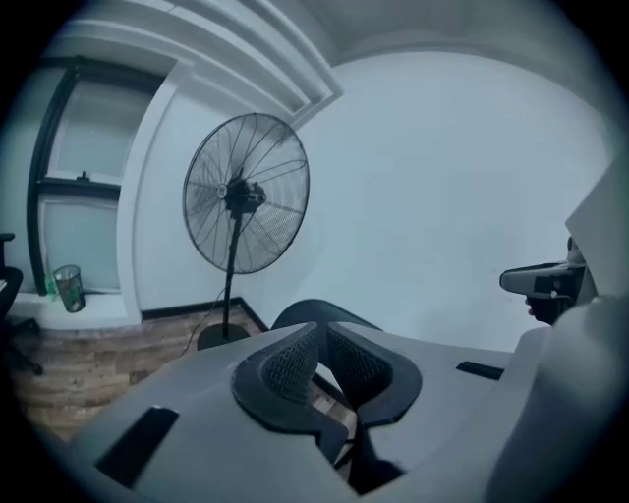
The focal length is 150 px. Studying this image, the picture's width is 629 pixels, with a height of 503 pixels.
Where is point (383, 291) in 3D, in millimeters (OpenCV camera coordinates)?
(314, 195, 665)

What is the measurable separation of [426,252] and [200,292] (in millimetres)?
1600

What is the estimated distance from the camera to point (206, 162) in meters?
0.52

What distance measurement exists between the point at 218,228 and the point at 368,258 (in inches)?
30.33

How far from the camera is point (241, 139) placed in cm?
55.9

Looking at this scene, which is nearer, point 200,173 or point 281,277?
point 200,173

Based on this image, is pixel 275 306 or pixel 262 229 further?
pixel 275 306

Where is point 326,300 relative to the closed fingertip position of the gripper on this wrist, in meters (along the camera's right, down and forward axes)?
(0.044, 0.236, 0.733)

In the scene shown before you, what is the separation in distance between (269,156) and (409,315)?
1.02 m

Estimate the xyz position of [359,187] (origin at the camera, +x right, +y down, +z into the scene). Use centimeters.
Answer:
(22.4, -34.6, 75.9)

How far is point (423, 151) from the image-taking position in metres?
0.56

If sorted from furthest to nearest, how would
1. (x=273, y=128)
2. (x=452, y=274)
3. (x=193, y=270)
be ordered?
(x=193, y=270) > (x=273, y=128) > (x=452, y=274)

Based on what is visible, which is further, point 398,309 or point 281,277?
point 281,277

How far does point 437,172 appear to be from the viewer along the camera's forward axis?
1.743ft

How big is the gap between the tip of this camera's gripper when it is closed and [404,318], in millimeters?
679

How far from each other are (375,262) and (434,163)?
56.5 centimetres

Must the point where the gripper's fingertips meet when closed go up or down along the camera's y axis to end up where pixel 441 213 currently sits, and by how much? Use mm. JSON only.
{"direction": "up", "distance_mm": 215}

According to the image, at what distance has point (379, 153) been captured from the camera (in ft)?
2.27

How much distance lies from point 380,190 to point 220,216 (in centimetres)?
81.7

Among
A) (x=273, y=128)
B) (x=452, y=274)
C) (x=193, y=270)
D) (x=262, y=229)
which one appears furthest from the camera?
(x=193, y=270)

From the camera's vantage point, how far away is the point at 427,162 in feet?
1.83

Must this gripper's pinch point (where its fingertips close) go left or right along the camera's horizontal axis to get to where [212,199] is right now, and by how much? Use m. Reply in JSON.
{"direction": "left", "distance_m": 0.508}

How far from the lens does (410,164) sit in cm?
60.4

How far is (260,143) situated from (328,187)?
452mm

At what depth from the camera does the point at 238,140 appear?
1.824ft

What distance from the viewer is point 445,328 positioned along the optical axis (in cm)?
49.0

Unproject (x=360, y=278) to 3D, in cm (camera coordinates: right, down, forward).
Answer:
(21.5, 14.3, 73.7)
